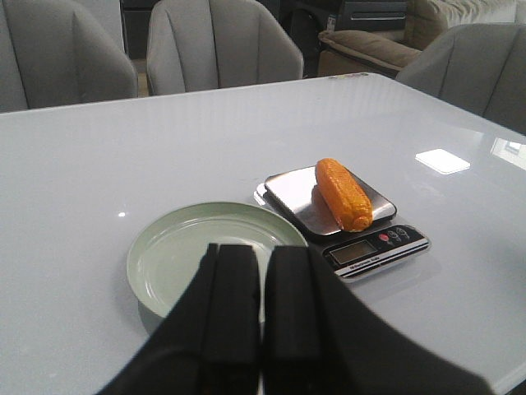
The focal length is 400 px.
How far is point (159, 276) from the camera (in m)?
0.43
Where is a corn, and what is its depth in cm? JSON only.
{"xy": [349, 205], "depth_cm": 46.0}
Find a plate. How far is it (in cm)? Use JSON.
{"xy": [165, 255], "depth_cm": 46.1}
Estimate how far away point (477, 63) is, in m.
1.08
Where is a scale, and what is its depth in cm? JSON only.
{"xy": [357, 255], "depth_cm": 46.4}
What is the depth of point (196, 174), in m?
0.64
